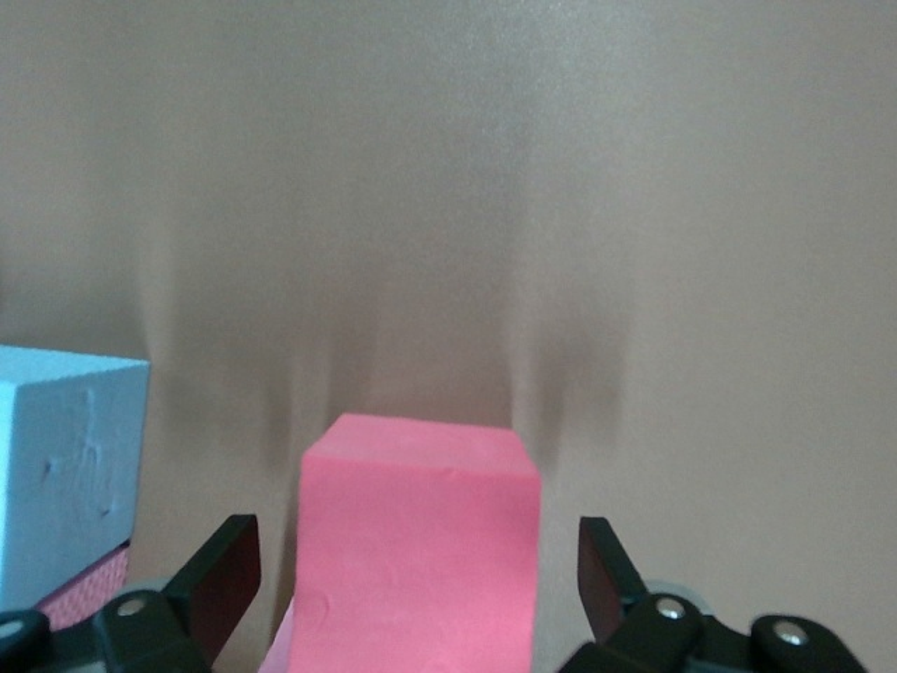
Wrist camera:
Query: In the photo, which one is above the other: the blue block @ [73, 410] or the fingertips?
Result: In the photo, the blue block @ [73, 410] is above the fingertips.
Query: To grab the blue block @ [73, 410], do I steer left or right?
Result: The answer is left.
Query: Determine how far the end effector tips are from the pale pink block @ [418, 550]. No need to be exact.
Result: About 4 centimetres straight-line.
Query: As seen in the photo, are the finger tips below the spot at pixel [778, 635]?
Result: No.
